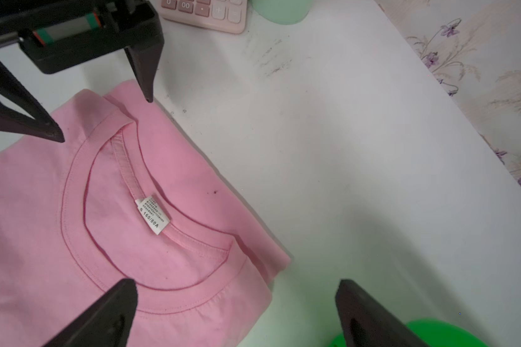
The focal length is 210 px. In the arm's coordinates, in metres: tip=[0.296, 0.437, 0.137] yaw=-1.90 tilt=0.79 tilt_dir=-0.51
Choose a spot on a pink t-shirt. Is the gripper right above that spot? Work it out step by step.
Pink t-shirt: pixel (40, 231)
Where the gripper would land: (210, 264)
Gap right in the picture ≈ -0.156 m
Gap up in the picture ≈ 0.028 m
Picture right, in the arm's axes = (cos(yaw), sin(yaw)) = (cos(-1.90), sin(-1.90)) = (-0.323, -0.946)
Picture up, in the arm's axes = (-sin(yaw), cos(yaw)) = (0.946, -0.323)
Move = gap right × picture right + gap up × picture up = -0.156 × (-0.323, -0.946) + 0.028 × (0.946, -0.323) = (0.077, 0.139) m
Target = tip + move = (0.296, 0.437) + (0.077, 0.139) = (0.373, 0.576) m
Distance to move = √(0.077² + 0.139²) = 0.159 m
Lined up (within 0.02 m)? 0.159 ≥ 0.02, so no
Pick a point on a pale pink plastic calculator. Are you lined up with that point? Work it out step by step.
Pale pink plastic calculator: pixel (209, 6)
Where the gripper would land: (210, 264)
Gap right in the picture ≈ -0.013 m
Gap up in the picture ≈ 0.299 m
Picture right, in the arm's axes = (cos(yaw), sin(yaw)) = (cos(-1.90), sin(-1.90)) = (-0.323, -0.946)
Picture up, in the arm's axes = (-sin(yaw), cos(yaw)) = (0.946, -0.323)
Move = gap right × picture right + gap up × picture up = -0.013 × (-0.323, -0.946) + 0.299 × (0.946, -0.323) = (0.287, -0.084) m
Target = tip + move = (0.296, 0.437) + (0.287, -0.084) = (0.583, 0.353) m
Distance to move = √(0.287² + (-0.084)²) = 0.299 m
Lined up (within 0.02 m)? 0.299 ≥ 0.02, so no
